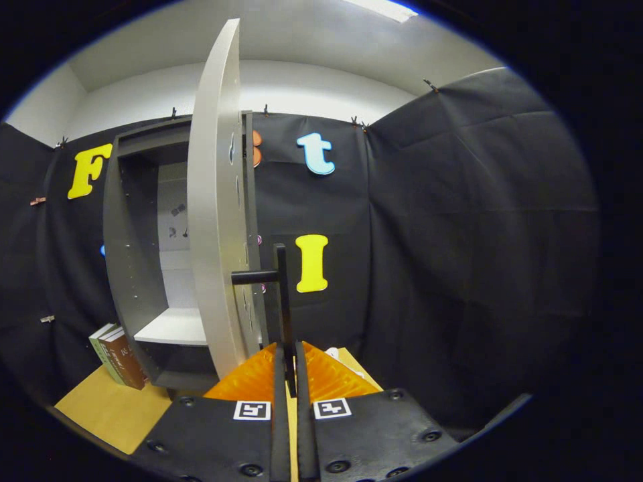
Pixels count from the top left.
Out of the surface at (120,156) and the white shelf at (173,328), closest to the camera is the surface at (120,156).
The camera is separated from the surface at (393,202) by 38.9 inches.
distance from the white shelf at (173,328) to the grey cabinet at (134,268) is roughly 9.0 inches
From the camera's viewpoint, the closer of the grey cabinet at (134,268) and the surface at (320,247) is the grey cabinet at (134,268).
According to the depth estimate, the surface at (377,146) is 41.5 inches from the camera.
